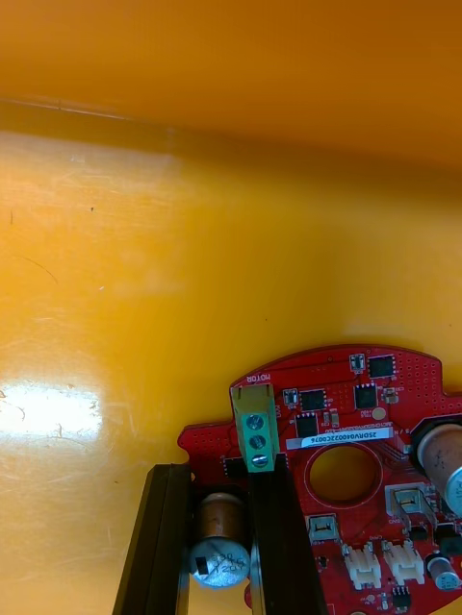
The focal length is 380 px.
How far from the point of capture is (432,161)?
0.279ft

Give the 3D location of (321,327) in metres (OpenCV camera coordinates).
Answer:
(0.026, 0.007, 0.097)

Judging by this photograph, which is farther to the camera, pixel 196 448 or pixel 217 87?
pixel 196 448

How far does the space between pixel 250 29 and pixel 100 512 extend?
0.14 m

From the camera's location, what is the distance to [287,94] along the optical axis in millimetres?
80

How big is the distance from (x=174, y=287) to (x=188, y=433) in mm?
43

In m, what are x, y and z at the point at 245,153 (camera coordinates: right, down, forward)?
(0.005, -0.032, 0.083)

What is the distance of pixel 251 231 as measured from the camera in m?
0.09

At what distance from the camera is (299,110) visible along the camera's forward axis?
0.08 m

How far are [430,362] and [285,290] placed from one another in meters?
0.04

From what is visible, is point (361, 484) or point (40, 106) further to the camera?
point (361, 484)

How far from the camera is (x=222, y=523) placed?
0.09 metres

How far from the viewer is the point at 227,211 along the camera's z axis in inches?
3.41

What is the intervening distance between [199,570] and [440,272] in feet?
0.30

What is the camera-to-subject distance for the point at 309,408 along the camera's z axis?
103mm

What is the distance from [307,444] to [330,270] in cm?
4.9

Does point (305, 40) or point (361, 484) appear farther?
point (361, 484)

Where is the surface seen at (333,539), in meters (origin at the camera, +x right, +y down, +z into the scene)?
(0.033, 0.071, 0.109)

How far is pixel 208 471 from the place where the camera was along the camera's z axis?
0.11 meters

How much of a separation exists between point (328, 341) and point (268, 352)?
0.02 metres

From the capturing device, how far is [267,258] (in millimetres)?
91
